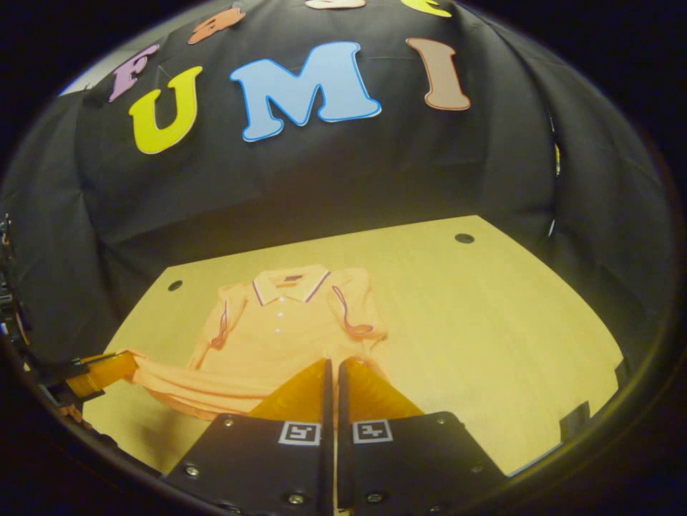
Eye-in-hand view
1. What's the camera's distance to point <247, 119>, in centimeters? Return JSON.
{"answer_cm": 43.5}
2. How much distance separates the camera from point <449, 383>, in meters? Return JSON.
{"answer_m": 0.244}
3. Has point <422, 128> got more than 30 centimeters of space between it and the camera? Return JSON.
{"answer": true}
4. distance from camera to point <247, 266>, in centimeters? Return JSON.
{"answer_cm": 58.5}
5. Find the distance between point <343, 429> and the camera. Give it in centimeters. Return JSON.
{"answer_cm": 6.5}
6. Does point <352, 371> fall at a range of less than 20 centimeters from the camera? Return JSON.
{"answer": true}
